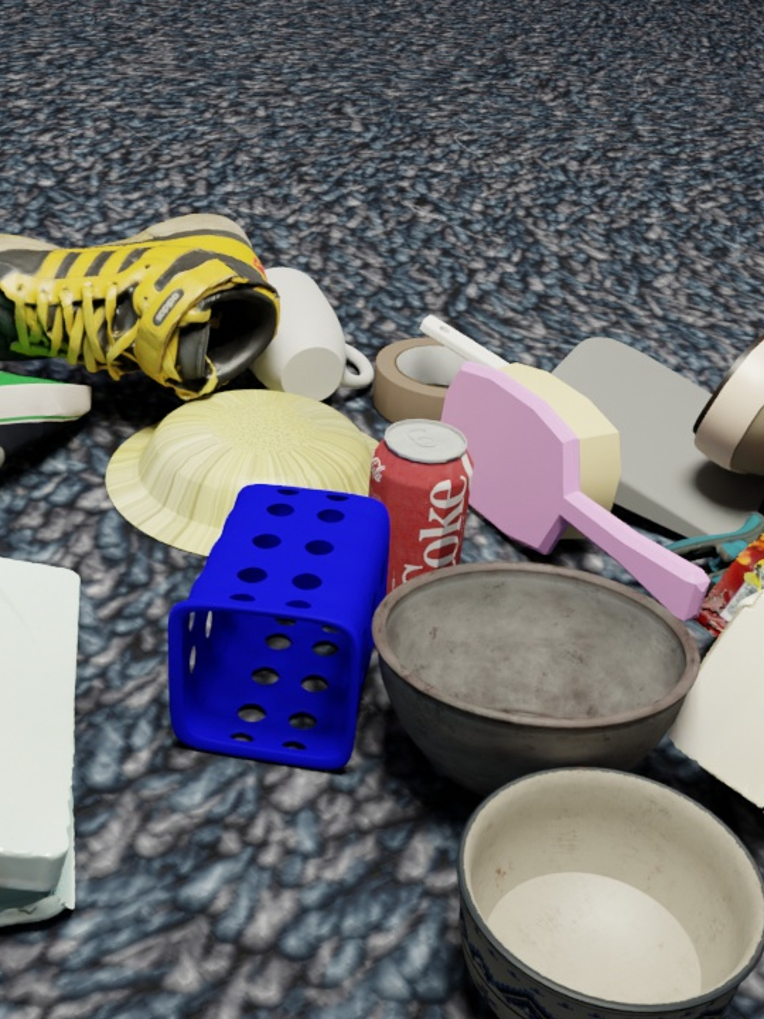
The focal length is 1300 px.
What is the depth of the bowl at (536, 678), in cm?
59.0
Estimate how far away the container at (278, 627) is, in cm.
61.8
